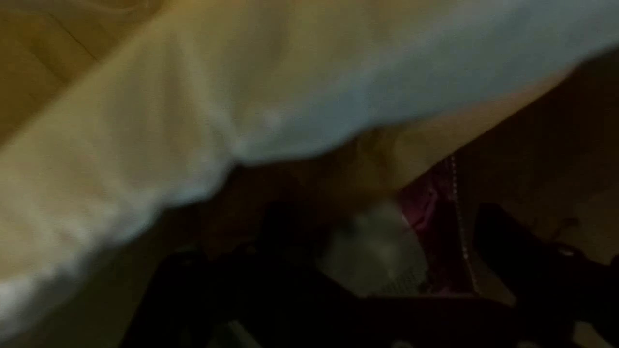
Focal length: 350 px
- In this image, is point <485, 292> over 10 inches away from the camera? (yes/no)
= No
- In this image, is point <46, 19> over 20 inches away from the camera? (yes/no)
= No
- In this image, is point <273, 199> over 8 inches away from the camera? (yes/no)
= No
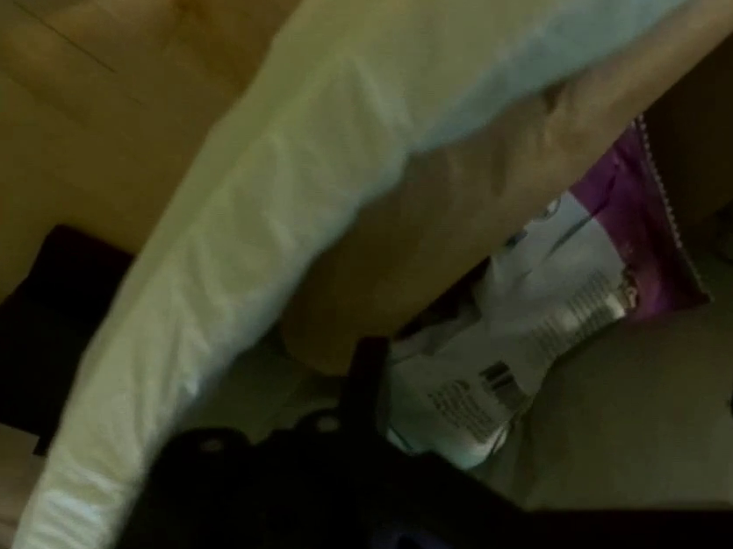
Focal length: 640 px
- In this image, is point <217, 101> over 20 inches away from the camera? (yes/no)
= No
- In this image, is the dark block seen at <45, 331> over 6 inches away from the camera? (yes/no)
= Yes
- In this image, is point <690, 300> over 3 inches away from the camera? (yes/no)
= Yes
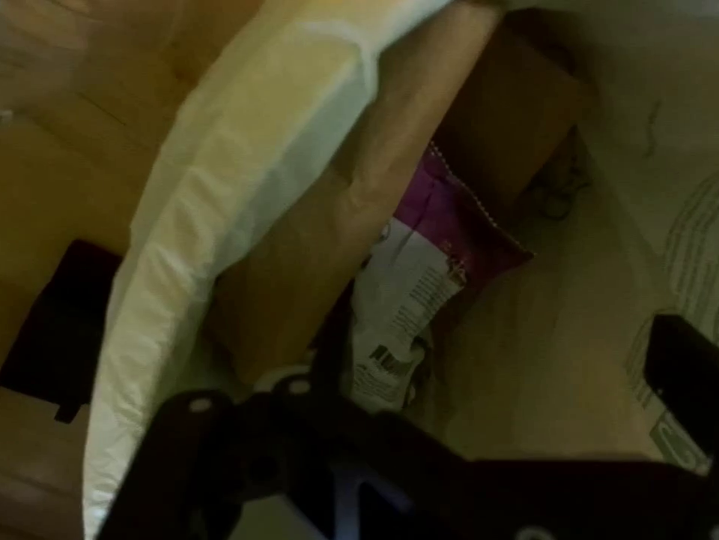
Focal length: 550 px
- In this image, is point <129, 402> over 2.4 inches away from the camera? (yes/no)
= Yes
- In this image, is the brown sheet seen at <300, 278> over 20 inches away from the camera? (yes/no)
= No
- In this image, is point <539, 145> over 8 inches away from the camera? (yes/no)
= Yes
